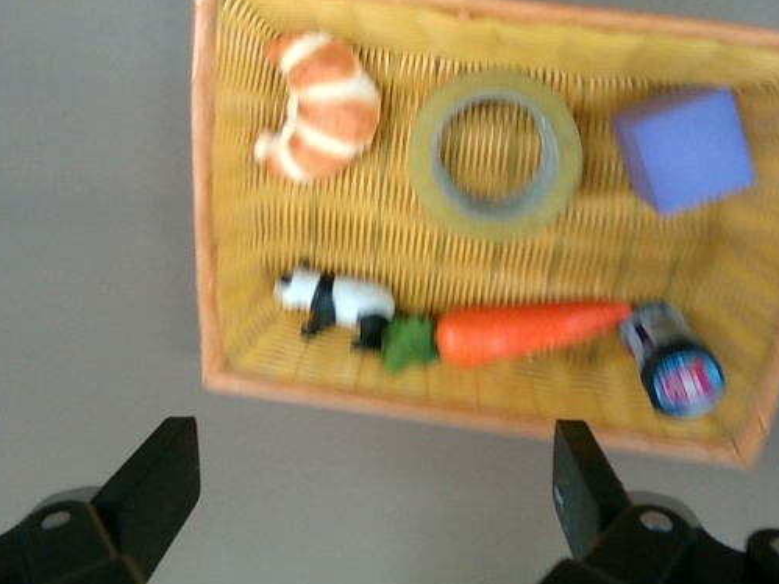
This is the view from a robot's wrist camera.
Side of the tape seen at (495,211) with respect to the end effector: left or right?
Right.
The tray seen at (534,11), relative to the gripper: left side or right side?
Right.
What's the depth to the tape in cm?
41.1 cm.
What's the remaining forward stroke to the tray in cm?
20.0 cm.
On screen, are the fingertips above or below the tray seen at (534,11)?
Below.
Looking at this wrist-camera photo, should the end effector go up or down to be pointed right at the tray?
Up.
